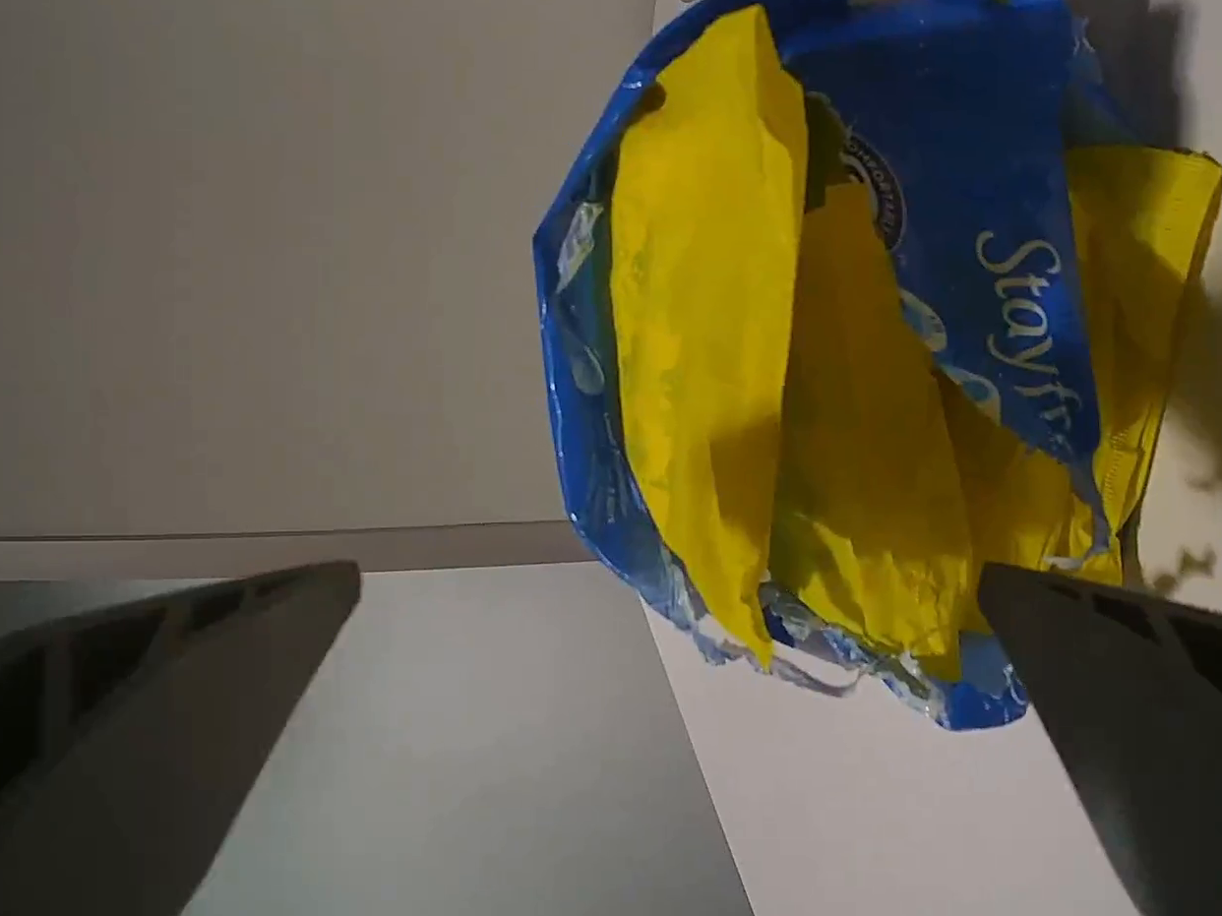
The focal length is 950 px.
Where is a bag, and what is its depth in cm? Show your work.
Pixel: (944, 104)
Endpoints: (534, 233), (1166, 401)
Apparent size = sqrt((1166 - 534)^2 + (401 - 233)^2) = 654 px
True size: about 12.7 cm
Depth = focal length * true size / apparent size = 950 * 12.7 / 654 = 18.4 cm
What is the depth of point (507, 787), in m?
2.467
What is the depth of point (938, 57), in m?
0.176
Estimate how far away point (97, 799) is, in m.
0.068
